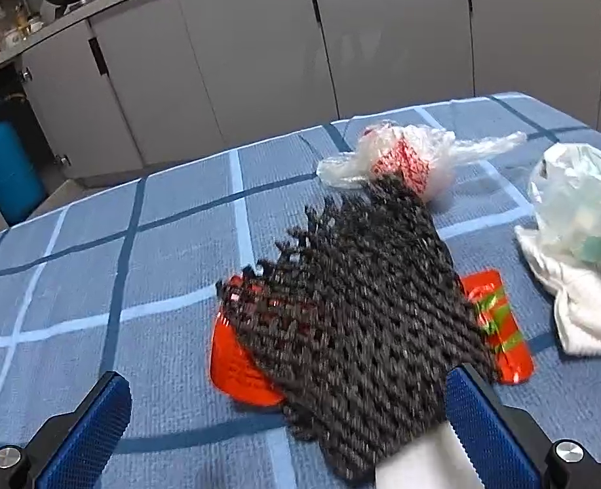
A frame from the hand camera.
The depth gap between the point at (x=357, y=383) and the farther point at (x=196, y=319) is 10 cm.
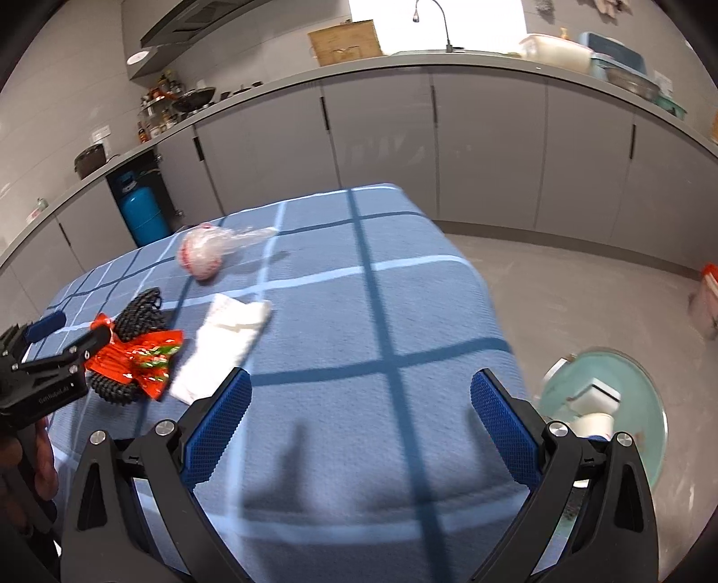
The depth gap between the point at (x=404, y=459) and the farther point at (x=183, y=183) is 127 cm.
